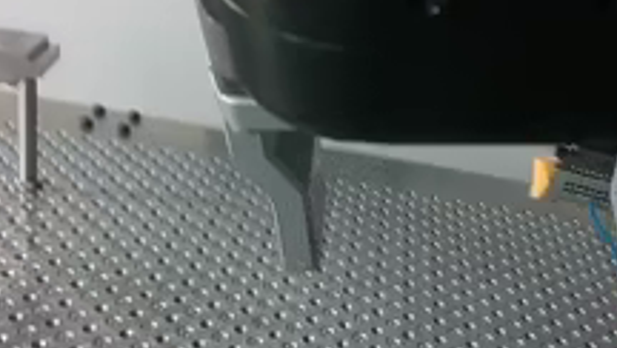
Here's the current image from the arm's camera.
Q1. What's the camera depth reading for the held connector at (572, 178)?
A1. About 48.5cm from the camera.

Q2. Estimate depth: point (81, 303).
A2. About 51.7cm.

Q3. Please estimate how far point (81, 303) lies from the held connector at (572, 178).
A3. Looks like 29.2cm.

Q4. I need the actual distance from point (244, 232) to point (387, 172), not the on-screen one.
A4. Looks like 17.0cm.

